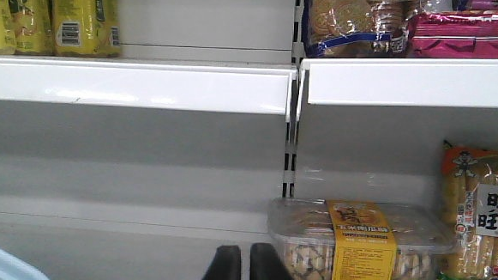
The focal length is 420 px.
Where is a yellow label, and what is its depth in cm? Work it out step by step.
Location: (366, 247)
Edge pixels: (335, 250), (396, 248)
Span in the image = sqrt((396 - 335)**2 + (250 - 248)**2) = 61 px
Real span ~ 7.2 cm
Distance from the camera = focal length * real span / span in the image = 420 * 7.2 / 61 = 49.6 cm
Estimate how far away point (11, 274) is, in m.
0.37
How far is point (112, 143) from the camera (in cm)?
70.9
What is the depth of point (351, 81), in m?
0.28
